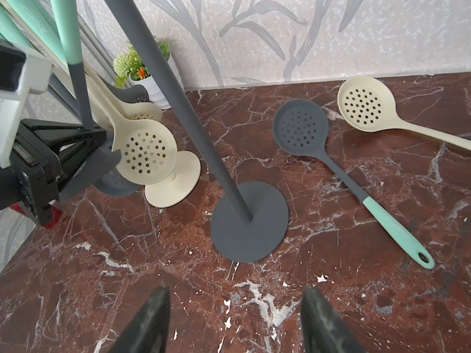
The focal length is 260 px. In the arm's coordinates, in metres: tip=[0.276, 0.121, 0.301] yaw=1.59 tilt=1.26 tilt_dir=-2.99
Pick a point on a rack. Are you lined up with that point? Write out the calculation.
Rack: pixel (151, 48)
Going straight down, the gripper lands: below the image
Error right in the image ≈ -0.069 m
Error up in the image ≈ 0.188 m
Image right, in the arm's axes = (cos(yaw), sin(yaw)) = (cos(1.59), sin(1.59)) = (-0.019, 1.000)
Image up, in the arm's axes = (-sin(yaw), cos(yaw)) = (-1.000, -0.019)
Move = error right * image right + error up * image up = -0.069 * (-0.019, 1.000) + 0.188 * (-1.000, -0.019) = (-0.187, -0.073) m
New position = tip + move = (0.276, 0.121) + (-0.187, -0.073) = (0.089, 0.048) m
Distance to move = sqrt((-0.187)^2 + (-0.073)^2) = 0.201 m
Lined up (within 0.02 m)? 0.201 >= 0.02, so no
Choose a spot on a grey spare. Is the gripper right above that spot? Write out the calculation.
Grey spare: pixel (300, 129)
Going straight down, the gripper lands: below the image
Error right in the image ≈ 0.032 m
Error up in the image ≈ 0.345 m
Image right, in the arm's axes = (cos(yaw), sin(yaw)) = (cos(1.59), sin(1.59)) = (-0.019, 1.000)
Image up, in the arm's axes = (-sin(yaw), cos(yaw)) = (-1.000, -0.019)
Move = error right * image right + error up * image up = 0.032 * (-0.019, 1.000) + 0.345 * (-1.000, -0.019) = (-0.346, 0.025) m
New position = tip + move = (0.276, 0.121) + (-0.346, 0.025) = (-0.070, 0.146) m
Distance to move = sqrt((-0.346)^2 + 0.025^2) = 0.347 m
Lined up (within 0.02 m)? 0.347 >= 0.02, so no
